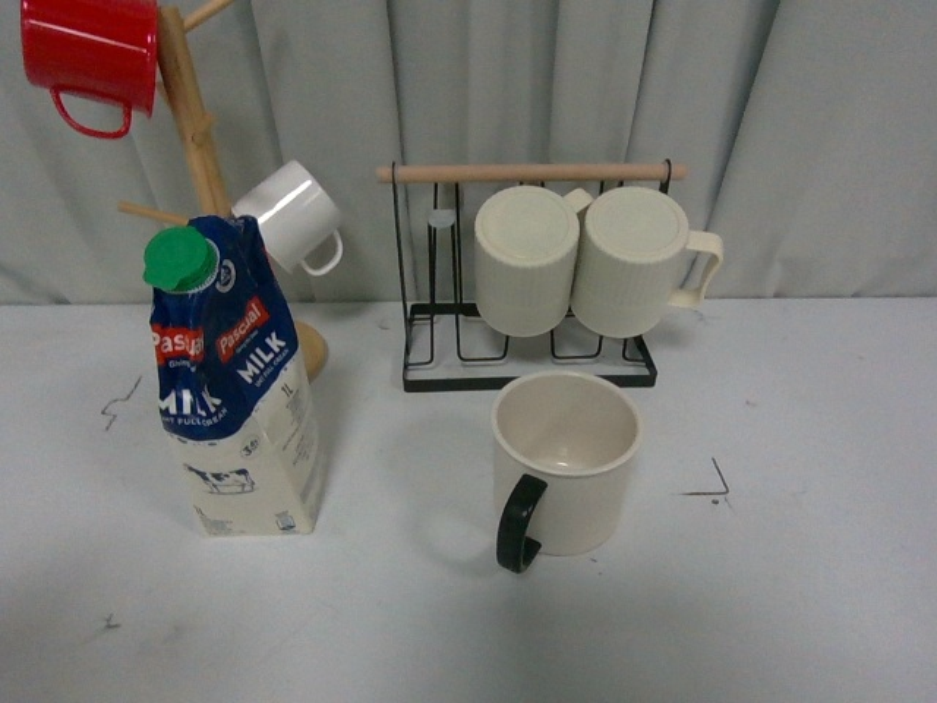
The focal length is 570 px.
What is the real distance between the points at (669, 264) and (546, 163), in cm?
16.6
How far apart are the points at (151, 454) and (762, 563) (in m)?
0.477
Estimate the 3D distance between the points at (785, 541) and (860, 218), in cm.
37.0
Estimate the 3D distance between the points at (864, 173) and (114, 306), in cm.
76.4
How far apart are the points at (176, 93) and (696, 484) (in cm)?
45.9
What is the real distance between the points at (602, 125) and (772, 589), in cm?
38.1
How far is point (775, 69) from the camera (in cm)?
46.9
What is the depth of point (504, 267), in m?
0.412
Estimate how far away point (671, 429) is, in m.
0.461
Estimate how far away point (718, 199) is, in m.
0.541
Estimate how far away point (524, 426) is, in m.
0.374
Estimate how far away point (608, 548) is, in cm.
38.5
